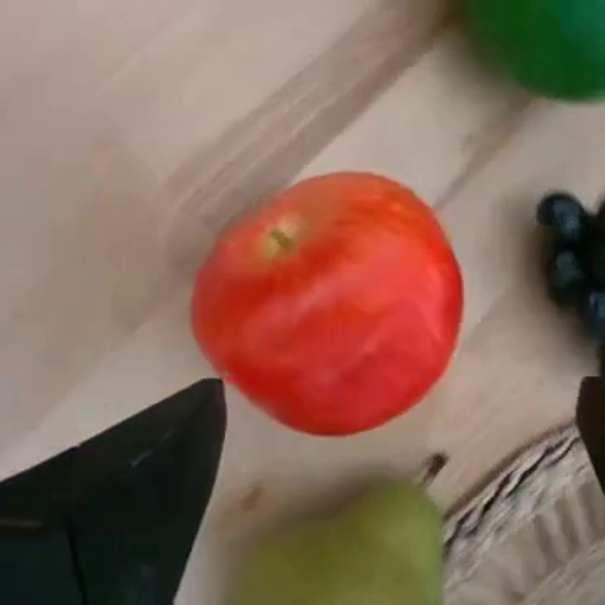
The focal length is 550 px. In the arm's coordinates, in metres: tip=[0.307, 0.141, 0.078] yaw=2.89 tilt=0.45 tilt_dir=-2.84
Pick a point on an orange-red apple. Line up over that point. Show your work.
Orange-red apple: pixel (326, 303)
Spot straight below the gripper: (357, 372)
Gap right in the image ≈ -0.007 m
Gap up in the image ≈ 0.017 m
Image right, in the arm's axes = (cos(yaw), sin(yaw)) = (cos(2.89), sin(2.89)) = (-0.969, 0.249)
Image up, in the arm's axes = (-sin(yaw), cos(yaw)) = (-0.249, -0.969)
Move = gap right × image right + gap up × image up = -0.007 × (-0.969, 0.249) + 0.017 × (-0.249, -0.969) = (0.003, -0.018) m
Target = tip + move = (0.307, 0.141) + (0.003, -0.018) = (0.310, 0.123) m
Distance to move = √(0.003² + (-0.018)²) = 0.018 m
Already lined up (within 0.02 m)? 0.018 < 0.02, so yes
